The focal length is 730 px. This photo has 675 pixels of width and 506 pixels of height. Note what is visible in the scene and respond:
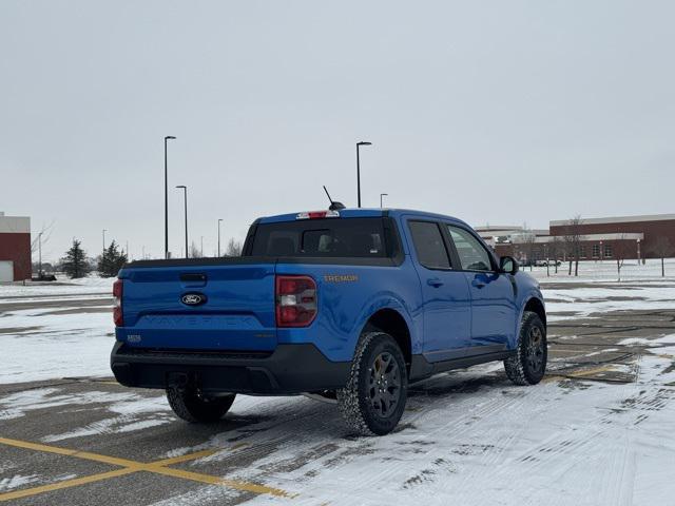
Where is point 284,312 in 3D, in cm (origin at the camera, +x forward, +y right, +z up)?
(516, -38, -42)

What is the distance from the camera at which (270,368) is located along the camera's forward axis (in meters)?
5.10

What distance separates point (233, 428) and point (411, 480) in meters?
2.20

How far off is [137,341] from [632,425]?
4.15 metres

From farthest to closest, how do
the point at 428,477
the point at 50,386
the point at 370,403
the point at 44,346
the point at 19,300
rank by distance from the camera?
the point at 19,300, the point at 44,346, the point at 50,386, the point at 370,403, the point at 428,477

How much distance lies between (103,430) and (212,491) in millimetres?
2236

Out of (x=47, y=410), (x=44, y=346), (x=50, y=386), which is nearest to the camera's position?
(x=47, y=410)

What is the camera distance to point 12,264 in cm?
7544

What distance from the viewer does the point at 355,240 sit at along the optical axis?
6.78m

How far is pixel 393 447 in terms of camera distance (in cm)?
556

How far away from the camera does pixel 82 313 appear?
2208 cm

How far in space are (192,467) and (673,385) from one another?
5.49 meters

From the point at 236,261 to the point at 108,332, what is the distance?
11.1m

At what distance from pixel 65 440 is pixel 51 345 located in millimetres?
7956

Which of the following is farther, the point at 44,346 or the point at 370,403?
the point at 44,346

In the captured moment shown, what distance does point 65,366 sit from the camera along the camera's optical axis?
10.6 metres

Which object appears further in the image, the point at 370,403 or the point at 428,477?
the point at 370,403

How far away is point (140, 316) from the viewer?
5.81 metres

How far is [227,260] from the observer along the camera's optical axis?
5.38m

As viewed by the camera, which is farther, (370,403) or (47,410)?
(47,410)

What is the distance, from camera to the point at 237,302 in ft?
17.4

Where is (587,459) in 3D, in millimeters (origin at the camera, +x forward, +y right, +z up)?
(5156, 1768, -1456)

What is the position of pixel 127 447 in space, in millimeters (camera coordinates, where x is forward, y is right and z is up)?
(5754, -1657, -1533)
